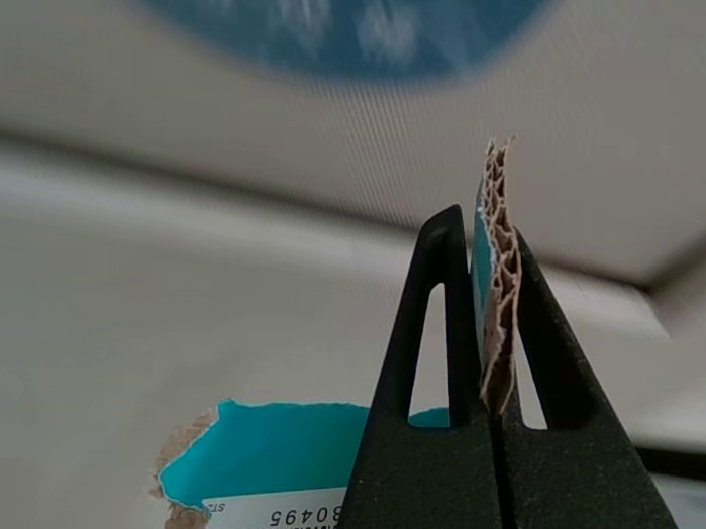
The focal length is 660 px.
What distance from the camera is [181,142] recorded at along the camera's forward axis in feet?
0.585

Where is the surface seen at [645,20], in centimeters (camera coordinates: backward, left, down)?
(-14.2, -6.5, -5.4)

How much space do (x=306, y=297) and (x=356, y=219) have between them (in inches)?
1.24

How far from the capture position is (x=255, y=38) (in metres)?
0.149

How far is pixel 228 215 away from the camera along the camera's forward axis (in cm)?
19.0

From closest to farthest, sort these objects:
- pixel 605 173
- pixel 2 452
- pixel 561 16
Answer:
pixel 561 16, pixel 605 173, pixel 2 452

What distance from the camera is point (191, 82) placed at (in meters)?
0.160

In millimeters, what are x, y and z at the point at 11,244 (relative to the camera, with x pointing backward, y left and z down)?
(-188, 92, -5)

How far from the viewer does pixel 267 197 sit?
0.649ft

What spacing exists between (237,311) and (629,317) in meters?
0.141

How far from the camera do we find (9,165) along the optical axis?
6.81 inches

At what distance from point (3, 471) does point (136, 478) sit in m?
0.062

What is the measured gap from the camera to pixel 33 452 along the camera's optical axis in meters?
0.322

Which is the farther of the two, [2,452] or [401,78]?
[2,452]

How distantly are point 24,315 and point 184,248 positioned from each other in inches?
2.53

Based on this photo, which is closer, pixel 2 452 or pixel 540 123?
pixel 540 123

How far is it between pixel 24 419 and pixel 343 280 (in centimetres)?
16.7

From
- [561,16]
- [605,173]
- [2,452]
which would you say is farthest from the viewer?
[2,452]

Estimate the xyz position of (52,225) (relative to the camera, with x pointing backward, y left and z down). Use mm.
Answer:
(-182, 79, -10)

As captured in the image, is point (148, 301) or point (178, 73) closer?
point (178, 73)

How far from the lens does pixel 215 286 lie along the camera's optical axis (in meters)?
0.210

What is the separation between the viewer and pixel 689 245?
211 mm

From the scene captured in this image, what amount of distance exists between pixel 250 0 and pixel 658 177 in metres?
0.123
